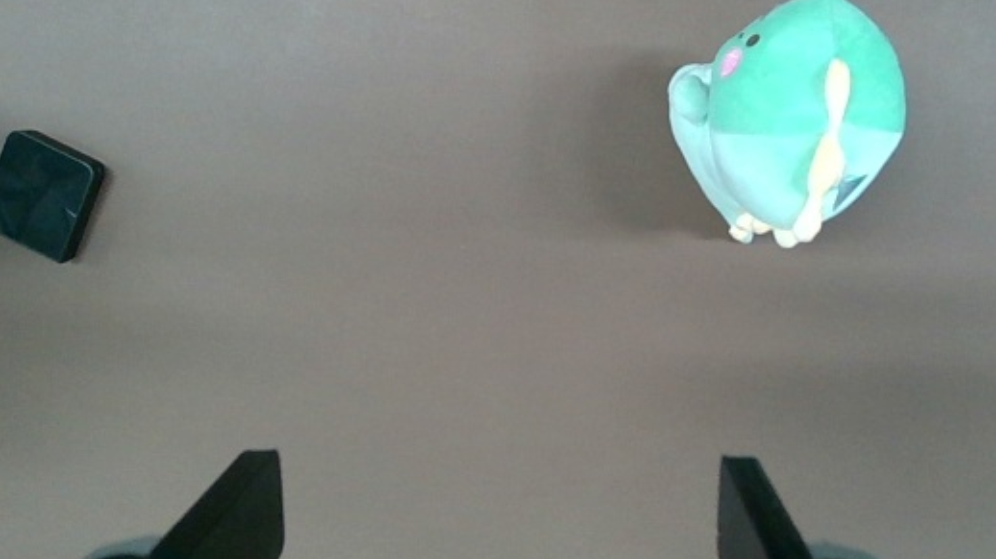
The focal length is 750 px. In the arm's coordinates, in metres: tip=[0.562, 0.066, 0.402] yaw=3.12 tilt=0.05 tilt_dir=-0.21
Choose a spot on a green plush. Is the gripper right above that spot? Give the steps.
Green plush: pixel (789, 123)
Where the gripper would land: (562, 224)
Offset right in the picture ≈ 0.123 m
Offset up in the picture ≈ 0.076 m
Picture right, in the arm's axes = (cos(yaw), sin(yaw)) = (cos(3.12), sin(3.12)) = (-1.000, 0.022)
Picture up, in the arm's axes = (-sin(yaw), cos(yaw)) = (-0.022, -1.000)
Move = offset right × picture right + offset up × picture up = 0.123 × (-1.000, 0.022) + 0.076 × (-0.022, -1.000) = (-0.125, -0.073) m
New position = tip + move = (0.562, 0.066) + (-0.125, -0.073) = (0.437, -0.007) m
Distance to move = √((-0.125)² + (-0.073)²) = 0.145 m
Lined up (within 0.02 m)? 0.145 ≥ 0.02, so no
